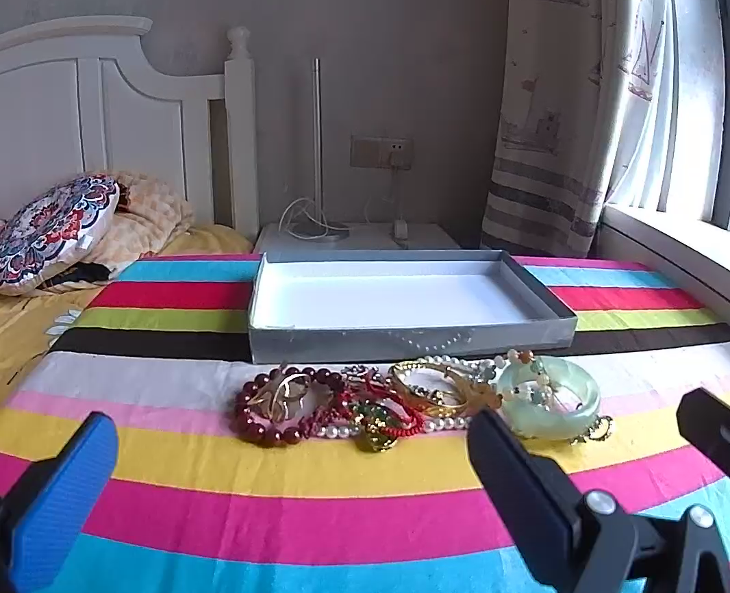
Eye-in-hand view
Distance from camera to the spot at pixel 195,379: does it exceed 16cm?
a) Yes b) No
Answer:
a
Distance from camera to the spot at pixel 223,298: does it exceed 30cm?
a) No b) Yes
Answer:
b
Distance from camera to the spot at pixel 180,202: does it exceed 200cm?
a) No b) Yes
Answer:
a
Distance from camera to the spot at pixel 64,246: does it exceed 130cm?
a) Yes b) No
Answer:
b
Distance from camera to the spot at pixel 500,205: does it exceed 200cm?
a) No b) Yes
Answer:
a
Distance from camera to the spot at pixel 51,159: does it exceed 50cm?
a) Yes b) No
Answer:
a
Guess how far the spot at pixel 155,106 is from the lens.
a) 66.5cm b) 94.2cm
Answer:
b
